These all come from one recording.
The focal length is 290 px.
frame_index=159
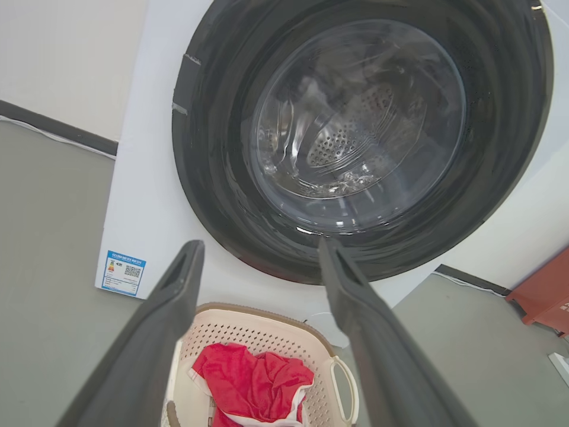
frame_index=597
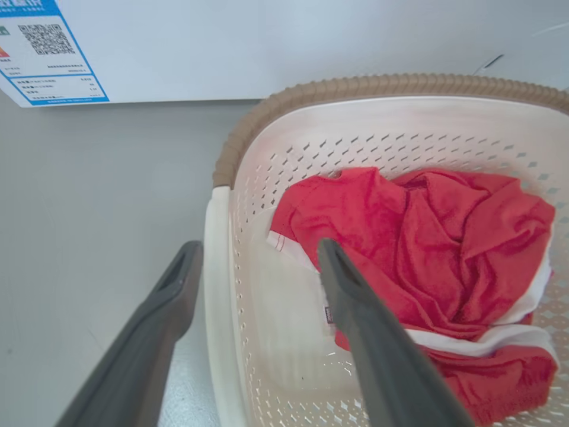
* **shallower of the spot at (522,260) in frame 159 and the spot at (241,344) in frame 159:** The spot at (241,344) in frame 159
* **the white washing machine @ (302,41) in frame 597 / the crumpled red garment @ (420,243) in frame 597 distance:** 19.4 centimeters
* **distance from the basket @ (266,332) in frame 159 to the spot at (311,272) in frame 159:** 16.6 centimeters
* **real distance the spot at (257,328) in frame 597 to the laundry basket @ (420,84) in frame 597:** 22.7 centimeters
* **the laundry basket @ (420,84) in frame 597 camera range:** 18.6 centimeters
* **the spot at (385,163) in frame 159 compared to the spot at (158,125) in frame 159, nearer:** The spot at (158,125) in frame 159
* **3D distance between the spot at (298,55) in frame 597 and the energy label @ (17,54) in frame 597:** 22.0 centimeters
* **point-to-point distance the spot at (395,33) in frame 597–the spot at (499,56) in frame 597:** 10.7 centimeters
